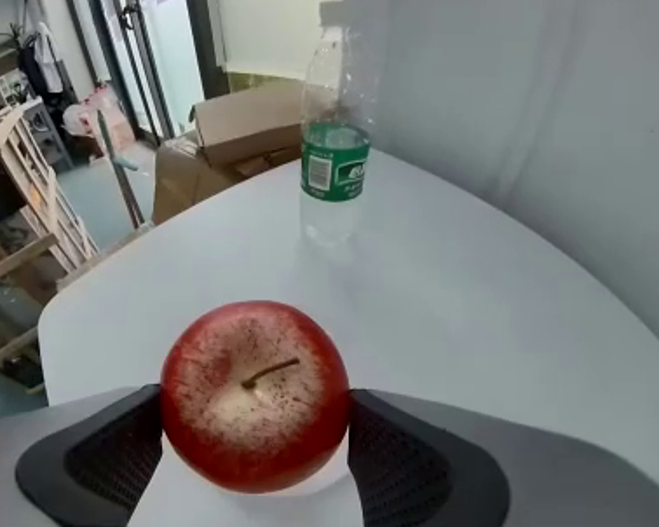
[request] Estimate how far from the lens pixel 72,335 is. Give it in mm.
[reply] 183 mm
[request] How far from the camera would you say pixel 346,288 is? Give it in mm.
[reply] 268 mm
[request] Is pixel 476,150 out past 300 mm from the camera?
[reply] yes
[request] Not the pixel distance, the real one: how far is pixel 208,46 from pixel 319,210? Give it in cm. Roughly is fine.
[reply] 134 cm
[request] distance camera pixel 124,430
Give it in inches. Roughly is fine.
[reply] 2 in
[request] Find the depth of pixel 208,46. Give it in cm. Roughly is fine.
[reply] 97 cm
